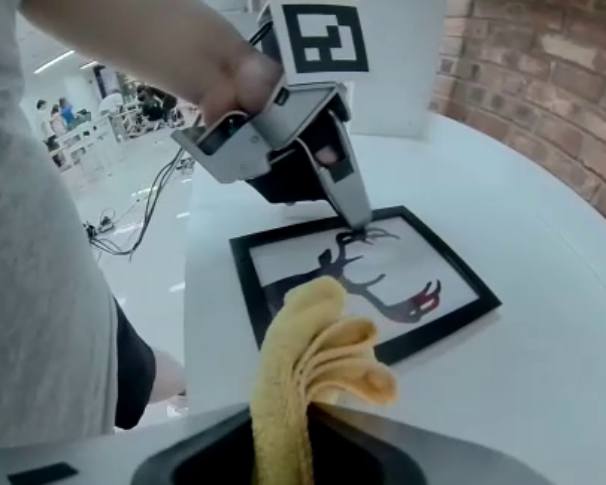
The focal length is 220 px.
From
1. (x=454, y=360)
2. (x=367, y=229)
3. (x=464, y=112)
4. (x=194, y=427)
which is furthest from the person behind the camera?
(x=464, y=112)

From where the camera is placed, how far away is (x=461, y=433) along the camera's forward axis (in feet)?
0.32

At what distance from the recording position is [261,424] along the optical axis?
0.231ft

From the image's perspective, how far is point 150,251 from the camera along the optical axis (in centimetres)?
126.6

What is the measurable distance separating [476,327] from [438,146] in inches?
21.85

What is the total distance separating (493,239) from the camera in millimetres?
252

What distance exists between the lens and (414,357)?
0.14 metres

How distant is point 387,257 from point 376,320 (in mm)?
71

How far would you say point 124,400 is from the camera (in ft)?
0.90

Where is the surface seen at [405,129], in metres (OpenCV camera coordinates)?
(0.278, -0.317, 0.583)

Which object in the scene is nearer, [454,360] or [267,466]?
[267,466]

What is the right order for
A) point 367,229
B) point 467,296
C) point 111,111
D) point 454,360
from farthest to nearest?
point 111,111
point 367,229
point 467,296
point 454,360

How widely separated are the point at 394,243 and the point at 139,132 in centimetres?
526.7

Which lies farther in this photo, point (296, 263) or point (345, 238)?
point (345, 238)

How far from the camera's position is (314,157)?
178 millimetres

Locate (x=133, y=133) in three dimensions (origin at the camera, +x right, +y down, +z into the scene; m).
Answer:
(-3.116, -2.211, 3.550)

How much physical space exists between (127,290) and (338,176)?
4.423 feet

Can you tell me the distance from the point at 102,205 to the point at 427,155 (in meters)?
2.63

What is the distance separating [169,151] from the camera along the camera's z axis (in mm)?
2770

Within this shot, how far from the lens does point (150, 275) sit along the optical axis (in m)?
1.11

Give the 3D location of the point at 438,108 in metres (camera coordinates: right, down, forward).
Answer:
(0.400, -0.413, 0.600)

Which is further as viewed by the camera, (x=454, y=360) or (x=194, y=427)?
(x=454, y=360)

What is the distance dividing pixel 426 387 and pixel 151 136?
486.8 centimetres
